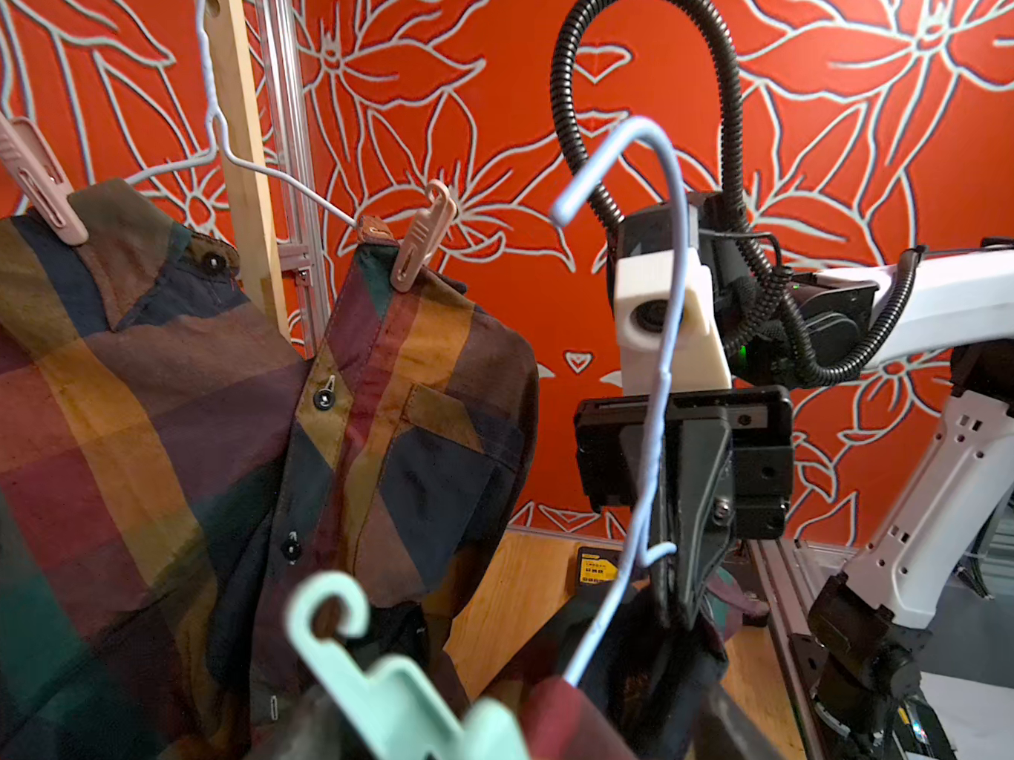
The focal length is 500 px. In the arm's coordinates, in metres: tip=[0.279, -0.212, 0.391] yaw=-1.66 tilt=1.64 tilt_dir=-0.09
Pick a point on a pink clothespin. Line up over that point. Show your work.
Pink clothespin: at (434, 220)
Where the gripper would land: below the picture
Offset right in the picture ≈ -0.043 m
Offset up in the picture ≈ 0.219 m
Picture right, in the arm's axes = (cos(yaw), sin(yaw)) = (cos(-1.66), sin(-1.66)) = (-0.089, -0.996)
Picture up, in the arm's axes = (-sin(yaw), cos(yaw)) = (0.996, -0.089)
Move = offset right × picture right + offset up × picture up = -0.043 × (-0.089, -0.996) + 0.219 × (0.996, -0.089) = (0.222, 0.023) m
New position = tip + move = (0.279, -0.212) + (0.222, 0.023) = (0.501, -0.189) m
Distance to move = √(0.222² + 0.023²) = 0.223 m
Already lined up (within 0.02 m)? 0.223 ≥ 0.02, so no
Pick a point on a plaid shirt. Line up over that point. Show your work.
Plaid shirt: at (167, 467)
Where the gripper would land: below the picture
Offset right in the picture ≈ -0.200 m
Offset up in the picture ≈ 0.184 m
Picture right, in the arm's axes = (cos(yaw), sin(yaw)) = (cos(-1.66), sin(-1.66)) = (-0.089, -0.996)
Picture up, in the arm's axes = (-sin(yaw), cos(yaw)) = (0.996, -0.089)
Move = offset right × picture right + offset up × picture up = -0.200 × (-0.089, -0.996) + 0.184 × (0.996, -0.089) = (0.201, 0.183) m
New position = tip + move = (0.279, -0.212) + (0.201, 0.183) = (0.480, -0.029) m
Distance to move = √(0.201² + 0.183²) = 0.272 m
Already lined up (within 0.02 m)? 0.272 ≥ 0.02, so no
